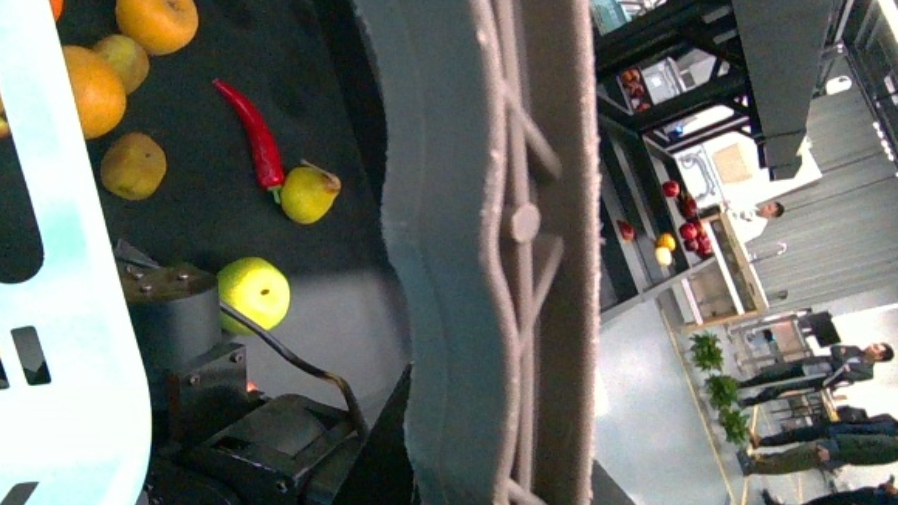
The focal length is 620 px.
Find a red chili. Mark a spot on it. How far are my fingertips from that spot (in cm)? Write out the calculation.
Where the fingertips would meet: pixel (455, 380), depth ≈ 10.2 cm
Red chili: pixel (267, 155), depth ≈ 72.8 cm
Forward = object depth - fingertip depth = 72.8 - 10.2 = 62.6 cm
Right of the fingertips ≈ -16.7 cm
Down from the fingertips ≈ -13.3 cm
Total distance = √(forward² + right² + down²) = √(62.6² + (-16.7)² + (-13.3)²) = 66.1 cm
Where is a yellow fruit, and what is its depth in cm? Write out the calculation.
Pixel: (132, 168)
Edge pixels: (119, 196), (148, 136)
Apparent span = √((148 - 119)² + (196 - 136)²) = 67 px
Physical span ≈ 6.1 cm
Depth = focal length · physical span / apparent span = 620 · 6.1 / 67 = 56.4 cm
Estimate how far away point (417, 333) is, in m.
0.07
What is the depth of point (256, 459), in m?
0.25
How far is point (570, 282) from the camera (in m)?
0.07
